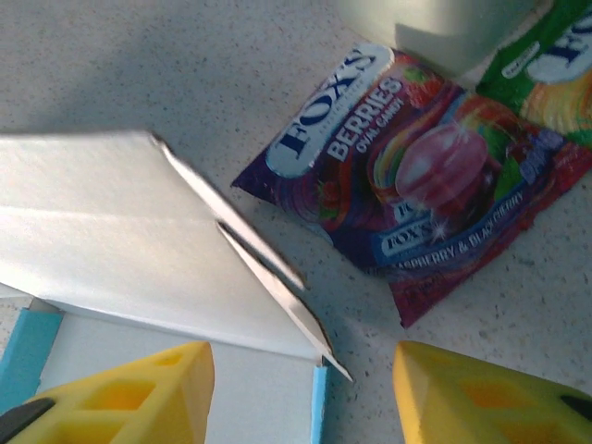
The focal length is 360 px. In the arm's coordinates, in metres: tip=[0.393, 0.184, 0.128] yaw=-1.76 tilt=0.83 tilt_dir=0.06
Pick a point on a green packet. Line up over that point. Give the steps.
Green packet: pixel (539, 76)
Spot straight below the gripper: (357, 355)
Error right in the picture ≈ 0.111 m
Error up in the picture ≈ 0.143 m
Picture right, in the arm's axes = (cos(yaw), sin(yaw)) = (cos(-1.76), sin(-1.76)) = (-0.188, -0.982)
Picture up, in the arm's axes = (-sin(yaw), cos(yaw)) = (0.982, -0.188)
Move = error right × picture right + error up × picture up = 0.111 × (-0.188, -0.982) + 0.143 × (0.982, -0.188) = (0.120, -0.136) m
New position = tip + move = (0.393, 0.184) + (0.120, -0.136) = (0.513, 0.048) m
Distance to move = √(0.120² + (-0.136)²) = 0.181 m
Lined up already (within 0.02 m)? 0.181 ≥ 0.02, so no
